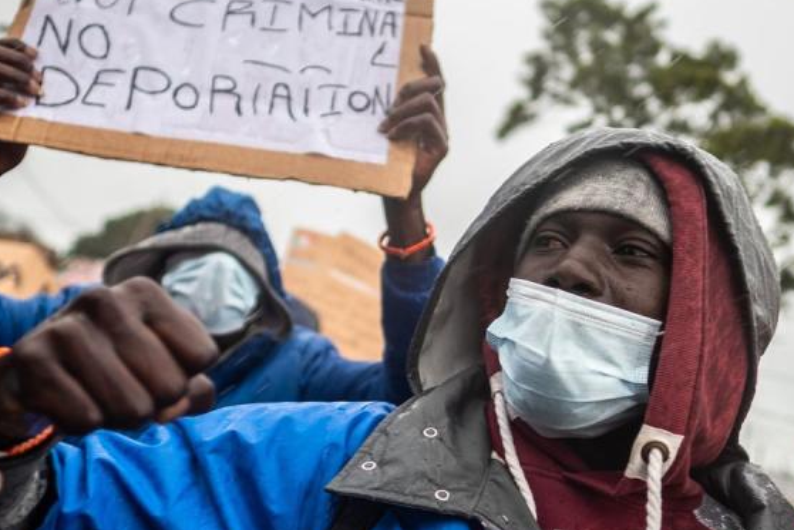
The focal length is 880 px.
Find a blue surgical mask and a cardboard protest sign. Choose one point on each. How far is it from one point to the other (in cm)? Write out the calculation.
Blue surgical mask: pixel (571, 361), depth: about 68.7 cm
Cardboard protest sign: pixel (221, 47), depth: about 85.4 cm
Difference across the image: about 41.7 cm
Depth difference = 85.4 - 68.7 = 16.7 cm
Straight-line distance = sqrt(difference across the image^2 + depth difference^2) = sqrt(41.7^2 + 16.7^2) = 44.9 cm
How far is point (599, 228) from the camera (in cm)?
75.2
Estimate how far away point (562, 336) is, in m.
0.700
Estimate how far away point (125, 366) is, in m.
0.438
